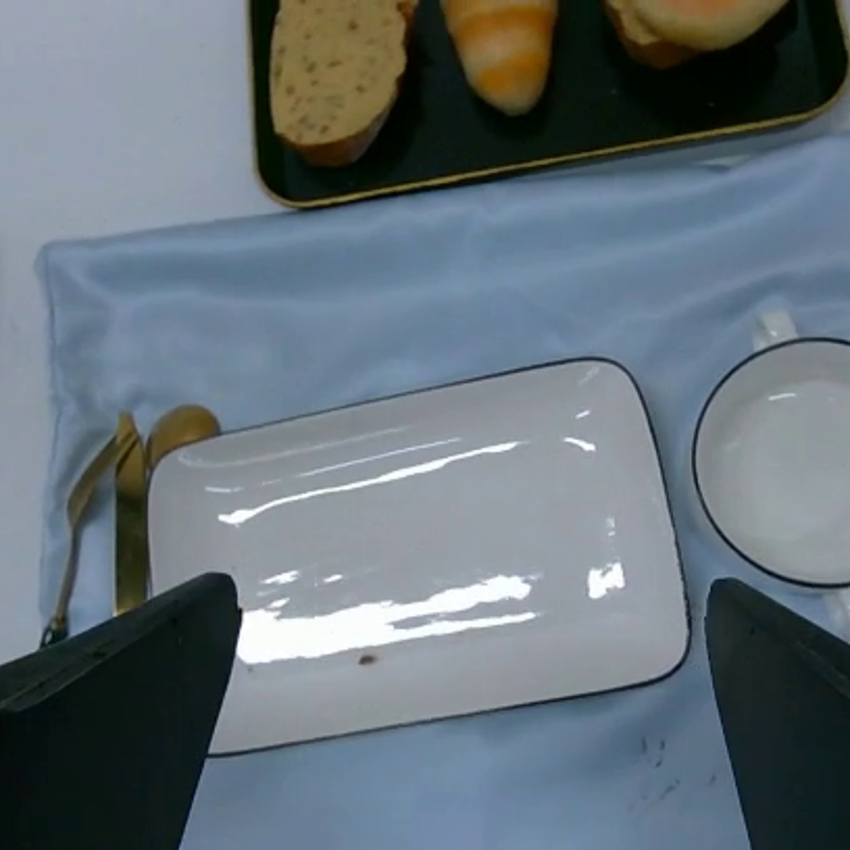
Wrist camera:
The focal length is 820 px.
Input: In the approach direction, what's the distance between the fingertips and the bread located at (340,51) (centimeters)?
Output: 38.3 cm
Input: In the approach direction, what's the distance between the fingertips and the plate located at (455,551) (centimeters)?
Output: 15.0 cm
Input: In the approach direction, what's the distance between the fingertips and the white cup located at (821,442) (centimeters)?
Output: 17.4 cm
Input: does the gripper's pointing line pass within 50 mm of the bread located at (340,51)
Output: no
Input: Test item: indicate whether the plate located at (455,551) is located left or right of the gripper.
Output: left
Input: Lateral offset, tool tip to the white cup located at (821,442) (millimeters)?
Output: right by 150 mm
